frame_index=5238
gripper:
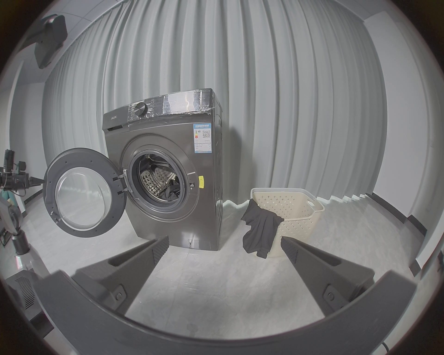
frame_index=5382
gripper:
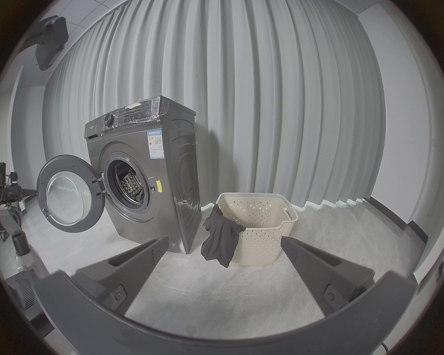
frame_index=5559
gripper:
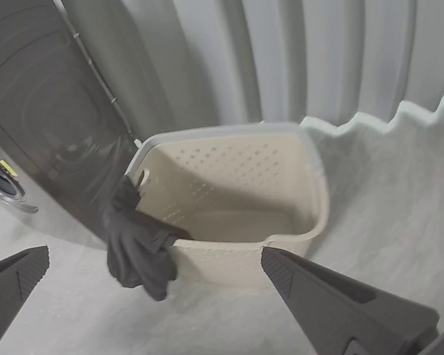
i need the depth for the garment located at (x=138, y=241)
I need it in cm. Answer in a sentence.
The estimated depth of the garment located at (x=138, y=241) from the camera is 38.4 centimetres.
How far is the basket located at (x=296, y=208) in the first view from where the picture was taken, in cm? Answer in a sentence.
The distance between the lens and the basket located at (x=296, y=208) in the first view is 73.4 centimetres.
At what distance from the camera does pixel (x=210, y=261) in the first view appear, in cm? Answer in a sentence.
The distance from the camera to pixel (x=210, y=261) in the first view comes out to 61.2 centimetres.
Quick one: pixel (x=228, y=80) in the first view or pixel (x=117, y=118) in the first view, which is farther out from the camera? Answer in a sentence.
Between pixel (x=117, y=118) in the first view and pixel (x=228, y=80) in the first view, the more distant from the lens is pixel (x=228, y=80) in the first view.
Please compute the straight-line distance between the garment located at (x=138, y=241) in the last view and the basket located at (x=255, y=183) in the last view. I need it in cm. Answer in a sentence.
The basket located at (x=255, y=183) in the last view lies at a distance from the garment located at (x=138, y=241) in the last view of about 36.2 centimetres.
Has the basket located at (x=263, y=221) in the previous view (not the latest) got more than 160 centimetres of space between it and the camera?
Nope
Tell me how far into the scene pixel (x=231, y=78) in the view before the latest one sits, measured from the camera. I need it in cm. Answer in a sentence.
Seen from the camera, pixel (x=231, y=78) in the view before the latest one lies at a depth of 77.9 centimetres.
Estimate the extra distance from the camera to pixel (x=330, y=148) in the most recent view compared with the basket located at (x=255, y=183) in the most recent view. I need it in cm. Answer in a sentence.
The range offset of pixel (x=330, y=148) in the most recent view beyond the basket located at (x=255, y=183) in the most recent view is 22.6 centimetres.
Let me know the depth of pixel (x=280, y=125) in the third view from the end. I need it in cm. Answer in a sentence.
The camera is separated from pixel (x=280, y=125) in the third view from the end by 91.8 centimetres.
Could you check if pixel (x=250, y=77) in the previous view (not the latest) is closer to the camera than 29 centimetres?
Nope
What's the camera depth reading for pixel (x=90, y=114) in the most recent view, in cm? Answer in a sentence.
In camera coordinates, pixel (x=90, y=114) in the most recent view has a depth of 56.9 centimetres.
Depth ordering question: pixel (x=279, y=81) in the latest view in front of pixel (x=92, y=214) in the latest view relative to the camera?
Nope
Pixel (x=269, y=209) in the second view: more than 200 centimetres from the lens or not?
Nope
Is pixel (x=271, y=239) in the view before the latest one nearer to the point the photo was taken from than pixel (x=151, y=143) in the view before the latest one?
Nope
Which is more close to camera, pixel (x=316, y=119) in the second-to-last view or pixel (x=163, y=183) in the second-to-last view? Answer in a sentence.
For pixel (x=316, y=119) in the second-to-last view versus pixel (x=163, y=183) in the second-to-last view, closer to the camera is pixel (x=163, y=183) in the second-to-last view.
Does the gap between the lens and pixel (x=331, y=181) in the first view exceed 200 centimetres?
Nope
